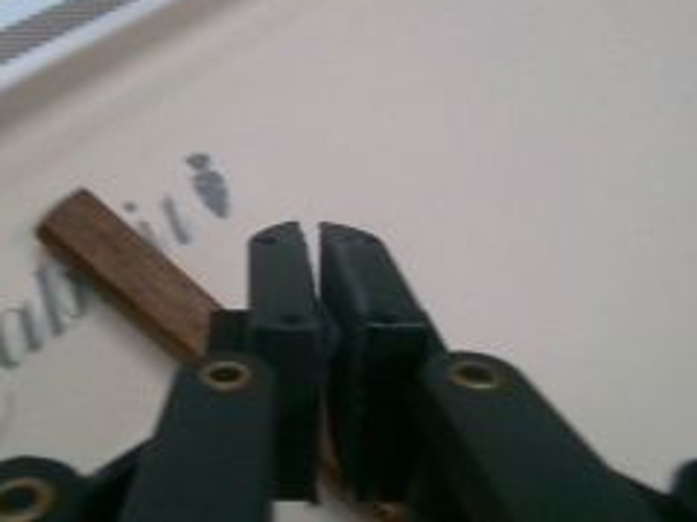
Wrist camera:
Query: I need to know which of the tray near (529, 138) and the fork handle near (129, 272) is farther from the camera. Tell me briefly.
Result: My answer is the tray.
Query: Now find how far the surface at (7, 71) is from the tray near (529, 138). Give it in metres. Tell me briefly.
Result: About 0.155m.
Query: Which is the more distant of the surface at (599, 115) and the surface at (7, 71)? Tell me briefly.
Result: I'd go with the surface at (599, 115).
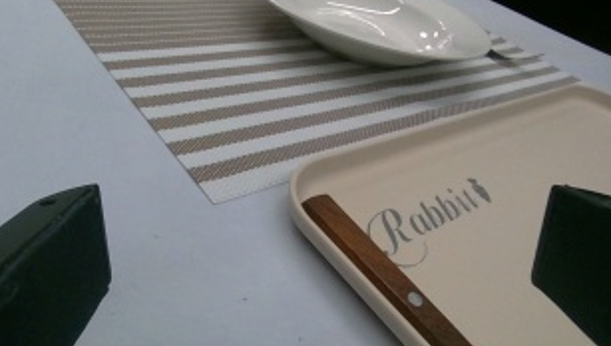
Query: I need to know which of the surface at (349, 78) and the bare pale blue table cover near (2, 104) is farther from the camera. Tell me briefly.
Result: My answer is the surface at (349, 78).
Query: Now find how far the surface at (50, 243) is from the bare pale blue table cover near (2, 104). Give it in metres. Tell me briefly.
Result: About 0.189m.
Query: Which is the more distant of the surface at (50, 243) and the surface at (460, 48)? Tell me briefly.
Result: I'd go with the surface at (460, 48).
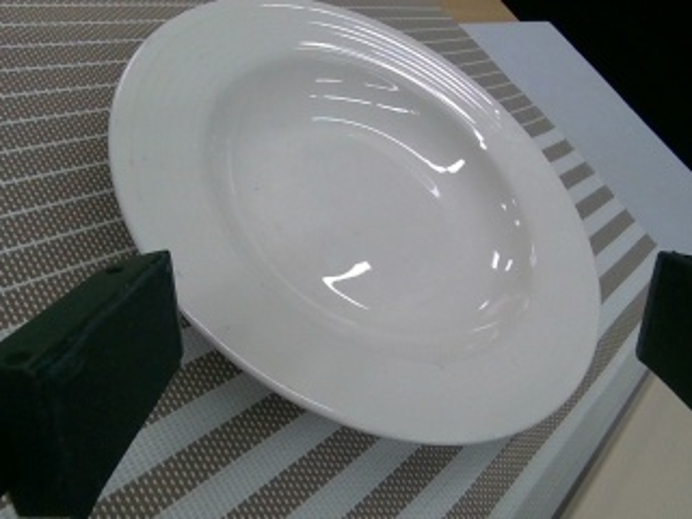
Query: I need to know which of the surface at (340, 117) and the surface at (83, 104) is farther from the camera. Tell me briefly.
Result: My answer is the surface at (340, 117).
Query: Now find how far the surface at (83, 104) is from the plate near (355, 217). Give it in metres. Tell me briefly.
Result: About 0.120m.
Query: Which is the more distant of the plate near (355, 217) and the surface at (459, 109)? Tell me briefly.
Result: I'd go with the surface at (459, 109).
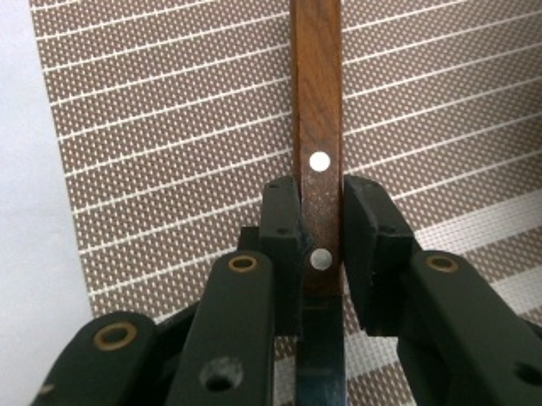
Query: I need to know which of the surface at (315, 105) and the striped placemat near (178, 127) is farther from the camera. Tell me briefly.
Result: My answer is the striped placemat near (178, 127).
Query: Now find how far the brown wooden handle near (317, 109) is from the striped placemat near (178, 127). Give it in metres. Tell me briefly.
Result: About 0.050m.
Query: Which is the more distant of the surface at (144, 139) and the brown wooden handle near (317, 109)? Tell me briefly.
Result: I'd go with the surface at (144, 139).
